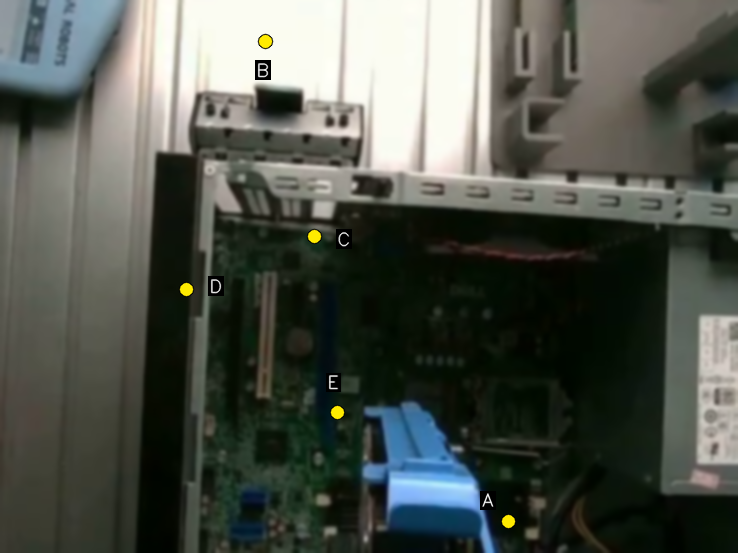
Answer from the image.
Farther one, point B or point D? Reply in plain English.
I'd go with point B.
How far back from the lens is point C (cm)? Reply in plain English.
Depth: 46.5 centimetres.
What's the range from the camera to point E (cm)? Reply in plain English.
Around 45.9 centimetres.
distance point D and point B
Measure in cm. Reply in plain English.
25.6 centimetres
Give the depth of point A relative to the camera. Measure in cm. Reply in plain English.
Roughly 46.2 centimetres from the viewpoint.
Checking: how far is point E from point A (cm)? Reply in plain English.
They're about 14.4 centimetres apart.
